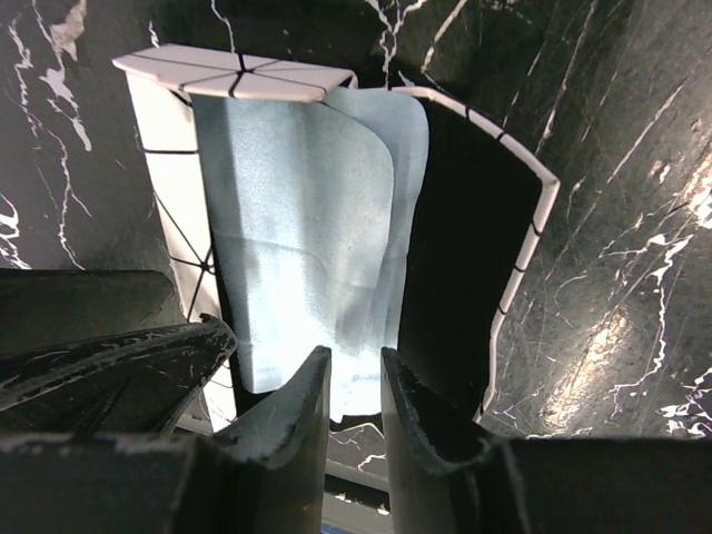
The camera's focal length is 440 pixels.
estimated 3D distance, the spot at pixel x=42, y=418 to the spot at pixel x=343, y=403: 12.0cm
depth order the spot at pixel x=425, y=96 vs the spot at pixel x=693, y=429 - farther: The spot at pixel x=425, y=96
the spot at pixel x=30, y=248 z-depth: 20.3cm
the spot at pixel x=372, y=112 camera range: 10.6cm
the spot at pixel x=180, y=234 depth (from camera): 12.1cm
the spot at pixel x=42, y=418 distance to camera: 7.1cm
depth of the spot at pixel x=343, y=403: 17.8cm
